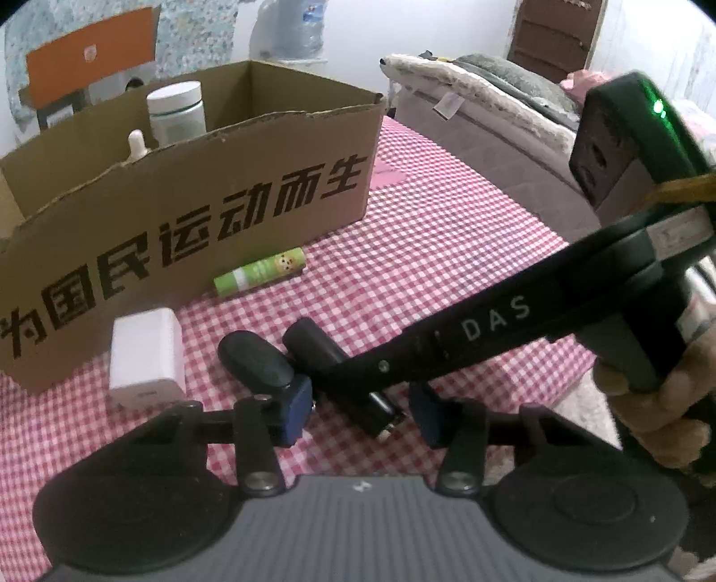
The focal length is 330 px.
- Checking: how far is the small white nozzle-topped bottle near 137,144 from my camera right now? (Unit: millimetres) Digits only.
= 184
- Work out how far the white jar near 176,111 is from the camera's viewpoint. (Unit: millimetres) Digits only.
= 232
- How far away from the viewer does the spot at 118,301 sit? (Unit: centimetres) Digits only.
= 17.1
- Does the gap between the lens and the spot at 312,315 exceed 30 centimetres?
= Nope.
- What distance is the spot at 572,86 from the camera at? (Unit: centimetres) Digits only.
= 82.5
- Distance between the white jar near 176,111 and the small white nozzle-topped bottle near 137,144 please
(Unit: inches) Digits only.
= 2.9
